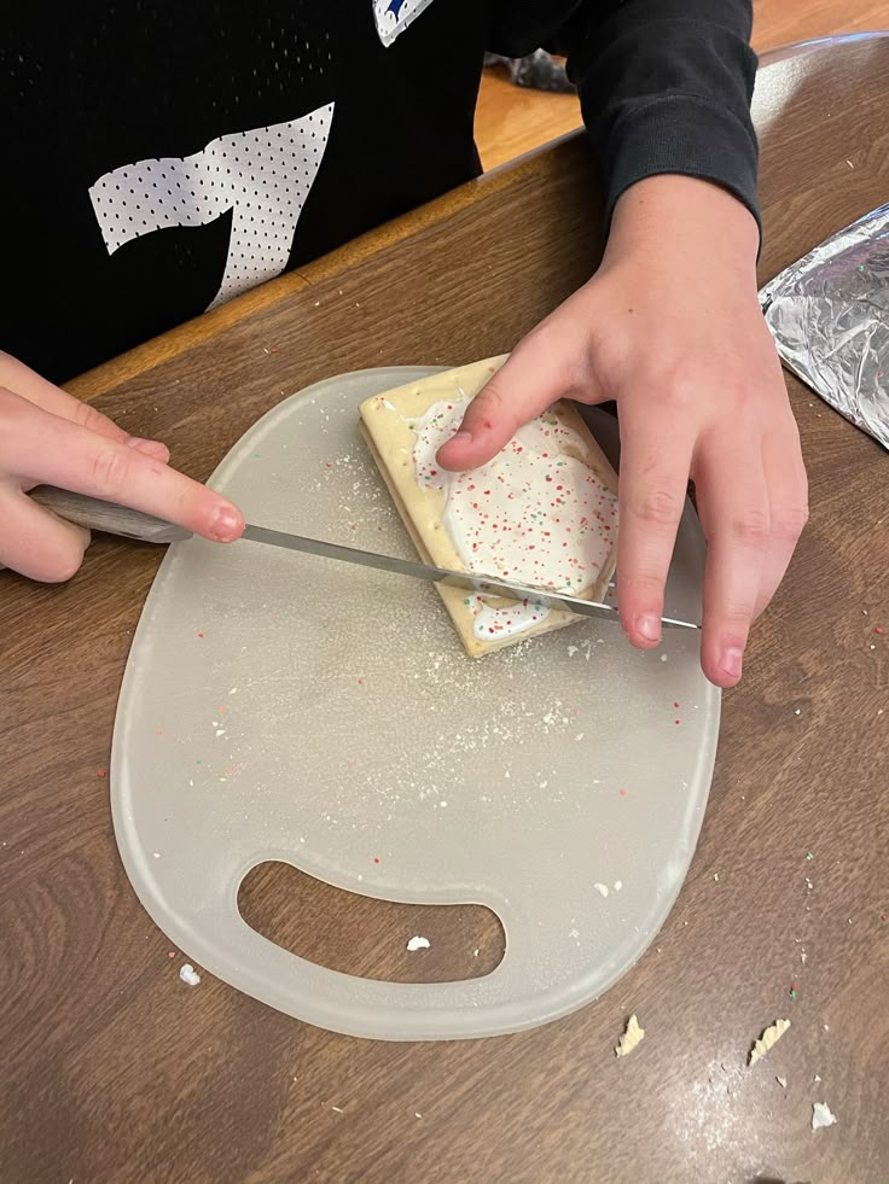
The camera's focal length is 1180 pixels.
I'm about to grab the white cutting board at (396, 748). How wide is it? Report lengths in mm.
~232mm
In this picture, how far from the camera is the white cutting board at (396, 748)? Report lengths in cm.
~45.2cm
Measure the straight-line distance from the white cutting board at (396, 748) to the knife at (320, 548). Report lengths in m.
~0.085m
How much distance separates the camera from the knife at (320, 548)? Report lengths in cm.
~46.7cm
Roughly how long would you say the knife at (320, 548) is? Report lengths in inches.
~10.2in
